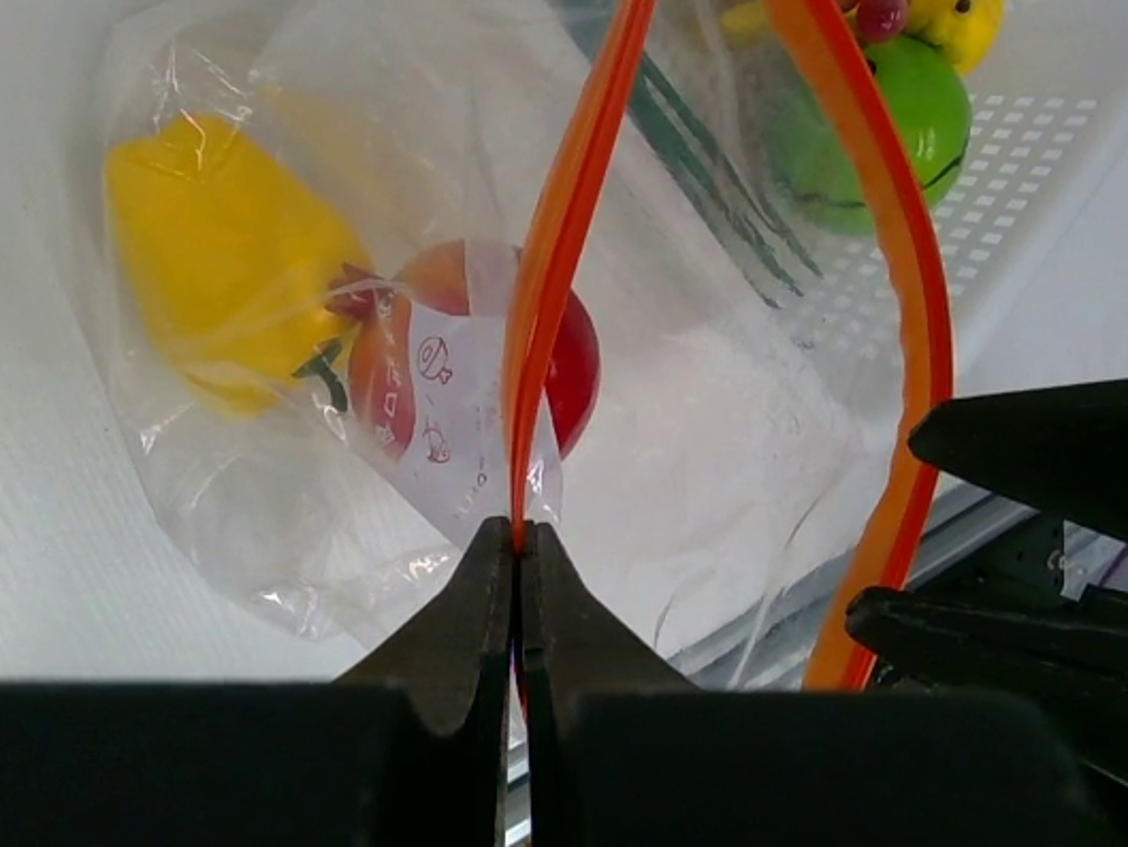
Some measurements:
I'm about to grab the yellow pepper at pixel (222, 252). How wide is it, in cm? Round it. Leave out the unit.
9
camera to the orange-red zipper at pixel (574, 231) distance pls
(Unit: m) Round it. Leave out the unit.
0.13
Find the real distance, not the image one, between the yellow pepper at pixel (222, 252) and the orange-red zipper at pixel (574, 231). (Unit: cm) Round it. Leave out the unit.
19
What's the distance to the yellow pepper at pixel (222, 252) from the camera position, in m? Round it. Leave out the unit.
0.28
